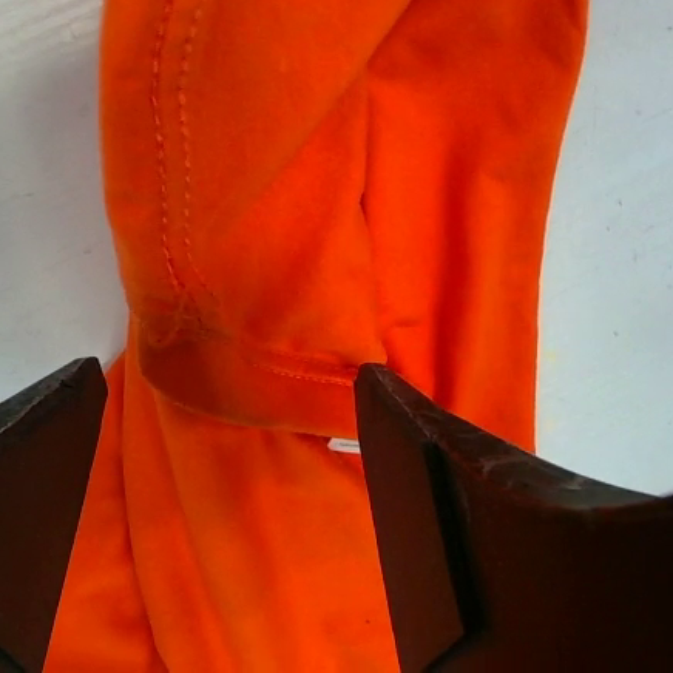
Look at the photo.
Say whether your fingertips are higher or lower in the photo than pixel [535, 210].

lower

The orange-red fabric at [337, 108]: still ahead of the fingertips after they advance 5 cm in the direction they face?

yes

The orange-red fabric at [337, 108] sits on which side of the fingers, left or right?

right

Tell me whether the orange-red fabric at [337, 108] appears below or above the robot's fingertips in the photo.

above

